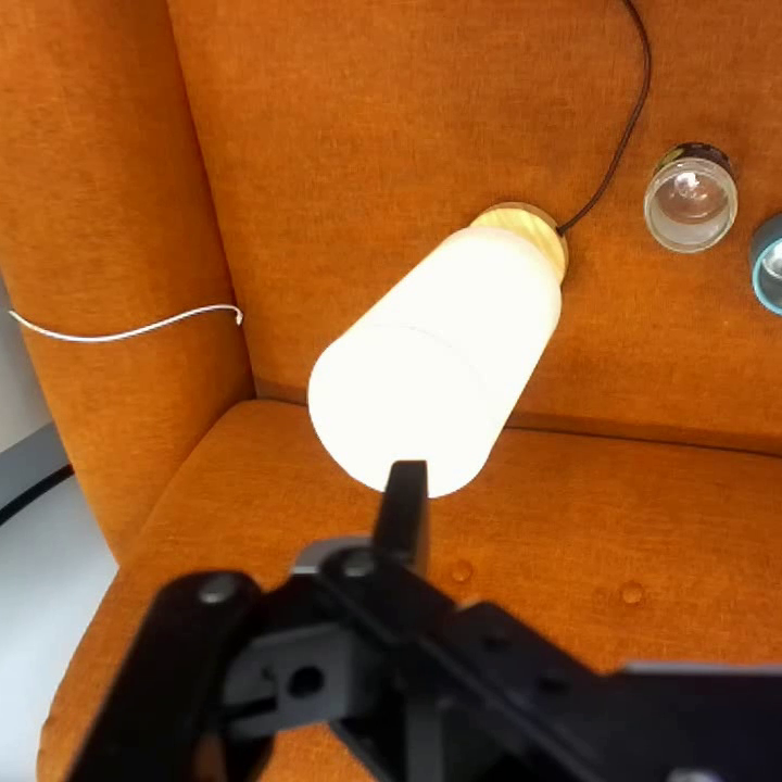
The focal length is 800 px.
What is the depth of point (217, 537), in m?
0.940
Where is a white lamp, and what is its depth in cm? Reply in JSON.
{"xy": [419, 376], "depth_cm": 57.6}
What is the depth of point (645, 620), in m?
0.824
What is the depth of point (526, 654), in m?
0.089
